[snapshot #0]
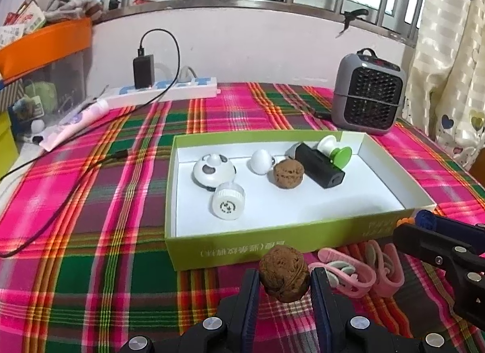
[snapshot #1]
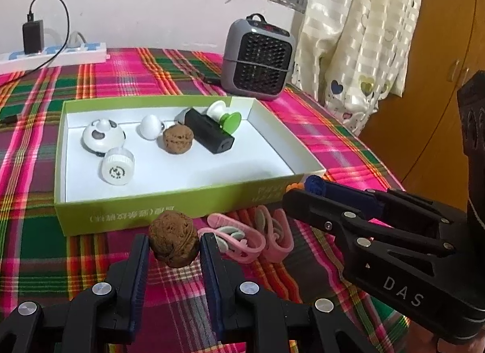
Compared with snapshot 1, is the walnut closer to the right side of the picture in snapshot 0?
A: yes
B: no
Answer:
A
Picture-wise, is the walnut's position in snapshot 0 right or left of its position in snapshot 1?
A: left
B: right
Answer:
B
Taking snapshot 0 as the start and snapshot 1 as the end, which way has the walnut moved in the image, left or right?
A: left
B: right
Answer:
A
